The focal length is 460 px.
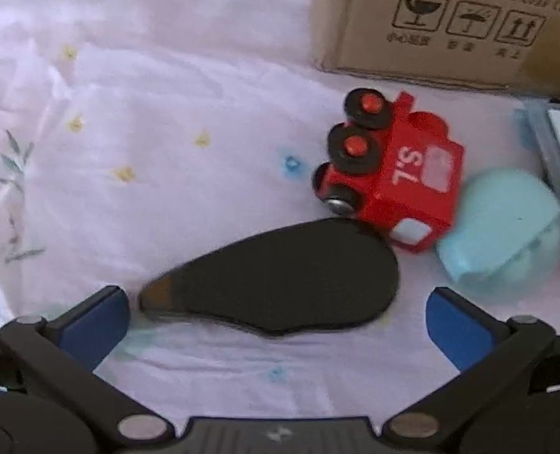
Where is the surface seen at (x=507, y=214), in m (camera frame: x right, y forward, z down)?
(0.083, 0.154, -0.003)

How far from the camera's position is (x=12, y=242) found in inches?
5.99

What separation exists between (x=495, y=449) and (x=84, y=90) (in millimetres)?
194

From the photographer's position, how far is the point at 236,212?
0.169 m

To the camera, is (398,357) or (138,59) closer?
(398,357)

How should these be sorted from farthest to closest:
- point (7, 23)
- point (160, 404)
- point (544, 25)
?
point (7, 23)
point (544, 25)
point (160, 404)

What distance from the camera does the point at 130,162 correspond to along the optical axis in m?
0.172

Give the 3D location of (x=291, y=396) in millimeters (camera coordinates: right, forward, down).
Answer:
(4, 145, 56)

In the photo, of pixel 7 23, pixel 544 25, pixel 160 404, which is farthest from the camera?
pixel 7 23

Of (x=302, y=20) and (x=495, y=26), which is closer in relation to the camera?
(x=495, y=26)

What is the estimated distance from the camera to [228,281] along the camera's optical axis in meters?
0.148

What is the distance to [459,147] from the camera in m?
0.159

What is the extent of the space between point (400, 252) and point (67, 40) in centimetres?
17.8

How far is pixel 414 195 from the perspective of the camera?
14.7 cm

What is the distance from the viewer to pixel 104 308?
0.122m

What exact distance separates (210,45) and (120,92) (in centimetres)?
4.7

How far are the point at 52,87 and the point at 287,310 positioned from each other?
0.461 feet

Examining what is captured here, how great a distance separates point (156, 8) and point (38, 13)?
0.066m

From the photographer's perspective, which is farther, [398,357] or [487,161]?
[487,161]

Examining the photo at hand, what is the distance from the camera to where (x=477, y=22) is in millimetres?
165

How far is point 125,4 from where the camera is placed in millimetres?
205

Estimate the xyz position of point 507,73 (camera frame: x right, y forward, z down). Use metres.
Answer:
(0.108, 0.192, -0.071)

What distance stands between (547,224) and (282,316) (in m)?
0.104
